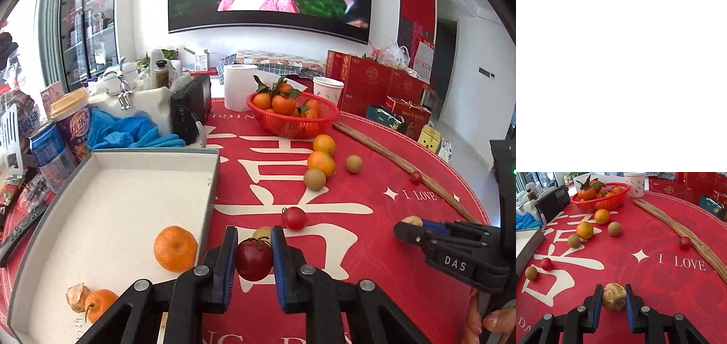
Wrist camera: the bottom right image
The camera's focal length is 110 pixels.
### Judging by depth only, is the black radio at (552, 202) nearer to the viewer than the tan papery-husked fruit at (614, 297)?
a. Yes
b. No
b

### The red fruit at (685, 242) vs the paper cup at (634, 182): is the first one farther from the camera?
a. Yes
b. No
b

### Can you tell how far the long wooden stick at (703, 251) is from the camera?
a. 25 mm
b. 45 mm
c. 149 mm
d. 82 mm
c

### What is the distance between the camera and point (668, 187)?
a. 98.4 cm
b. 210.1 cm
a

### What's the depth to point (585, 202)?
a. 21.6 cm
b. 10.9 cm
a

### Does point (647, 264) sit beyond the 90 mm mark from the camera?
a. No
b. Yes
b

